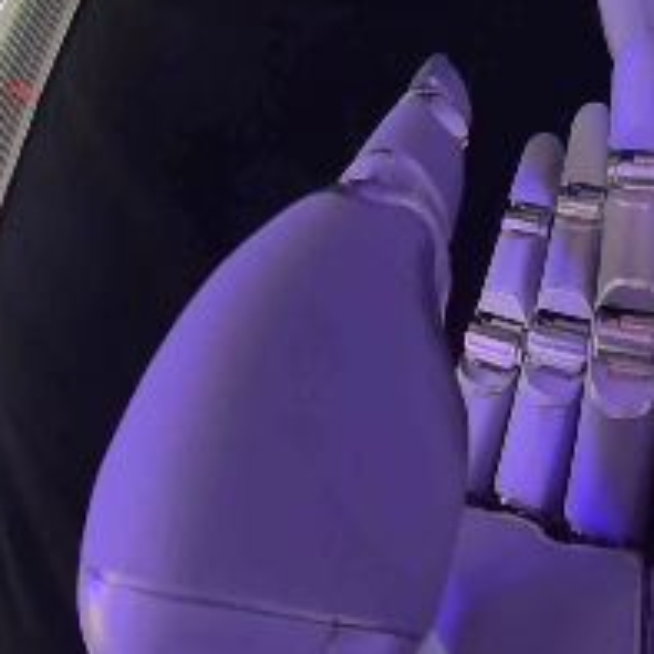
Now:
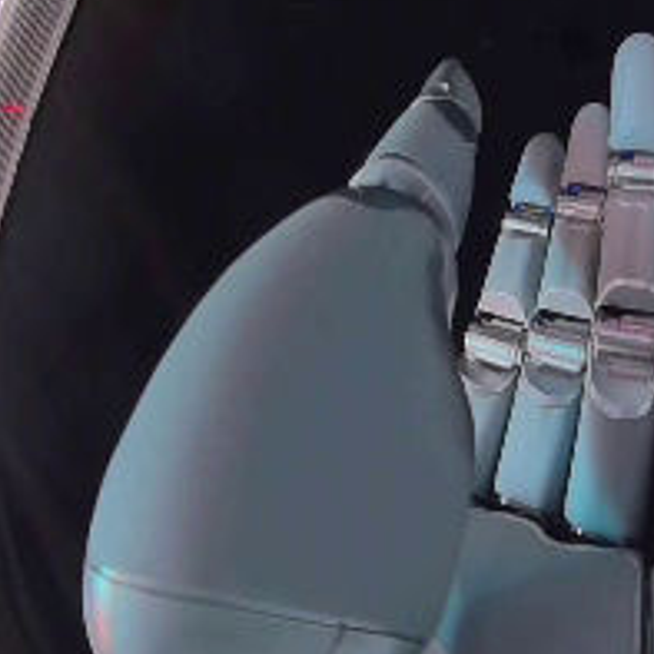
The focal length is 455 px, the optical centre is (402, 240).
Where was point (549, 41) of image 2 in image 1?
[554, 62]
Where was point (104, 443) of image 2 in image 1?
[100, 430]
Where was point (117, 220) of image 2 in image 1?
[120, 210]
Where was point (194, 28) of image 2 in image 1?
[203, 23]
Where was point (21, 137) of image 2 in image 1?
[26, 119]
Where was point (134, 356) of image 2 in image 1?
[133, 346]
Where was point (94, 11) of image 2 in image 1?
out of view
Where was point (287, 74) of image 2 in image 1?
[294, 77]
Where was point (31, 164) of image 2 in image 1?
[35, 147]
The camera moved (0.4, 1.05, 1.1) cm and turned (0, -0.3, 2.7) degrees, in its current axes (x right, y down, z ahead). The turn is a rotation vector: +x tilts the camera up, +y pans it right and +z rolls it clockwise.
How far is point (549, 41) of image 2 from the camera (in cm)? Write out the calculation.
Match in image 1: (554, 62)
Lens distortion: too large to triangulate
Depth ≈ 57.5 cm
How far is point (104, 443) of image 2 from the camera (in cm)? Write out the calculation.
Match in image 1: (100, 430)
Lens distortion: too large to triangulate
Depth ≈ 72.3 cm
